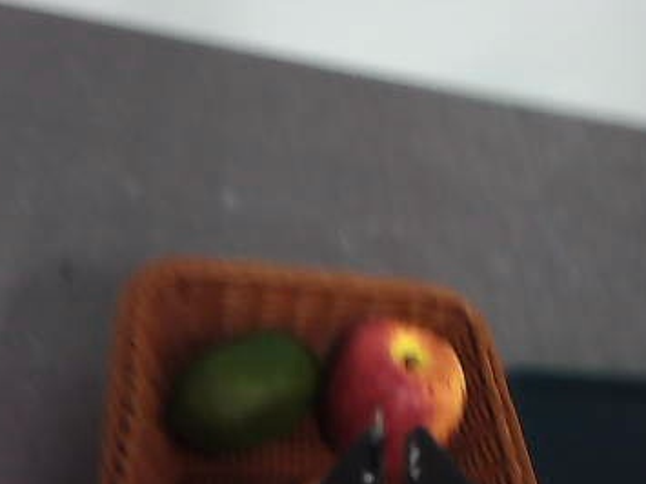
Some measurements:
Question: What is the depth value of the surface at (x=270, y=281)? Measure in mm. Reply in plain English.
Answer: The depth of the surface at (x=270, y=281) is 444 mm.

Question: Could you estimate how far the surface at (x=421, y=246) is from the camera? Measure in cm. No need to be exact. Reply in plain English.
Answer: Seen from the camera, the surface at (x=421, y=246) lies at a depth of 59 cm.

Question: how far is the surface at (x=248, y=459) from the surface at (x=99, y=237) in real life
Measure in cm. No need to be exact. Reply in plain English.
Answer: Going straight from the surface at (x=99, y=237) to the surface at (x=248, y=459) covers 18 cm.

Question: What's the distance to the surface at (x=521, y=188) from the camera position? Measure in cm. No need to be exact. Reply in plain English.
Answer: The surface at (x=521, y=188) is at a depth of 68 cm.

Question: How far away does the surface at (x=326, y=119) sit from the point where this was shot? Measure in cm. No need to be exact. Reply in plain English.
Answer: The distance between the lens and the surface at (x=326, y=119) is 68 cm.

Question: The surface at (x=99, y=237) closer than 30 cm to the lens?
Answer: No

